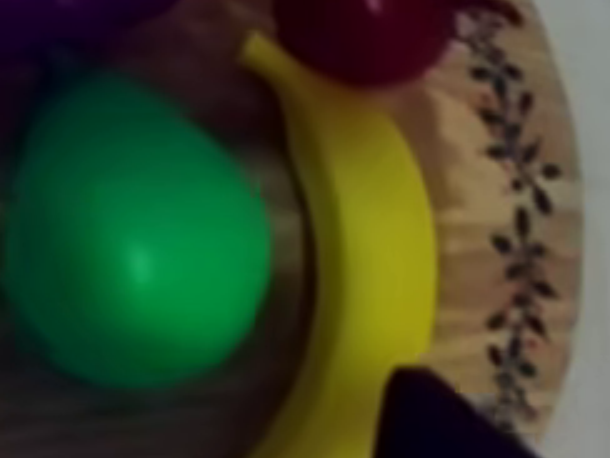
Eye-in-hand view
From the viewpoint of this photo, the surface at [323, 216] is twenty-five centimetres away.
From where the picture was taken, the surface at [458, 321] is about twenty-eight centimetres away.
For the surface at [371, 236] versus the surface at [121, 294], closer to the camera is the surface at [121, 294].
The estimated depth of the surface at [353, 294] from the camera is twenty-five centimetres.
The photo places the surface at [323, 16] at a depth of twenty-five centimetres.
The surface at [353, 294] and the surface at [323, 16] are seven centimetres apart.
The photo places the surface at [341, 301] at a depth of twenty-five centimetres.
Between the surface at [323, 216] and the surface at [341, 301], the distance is two centimetres.
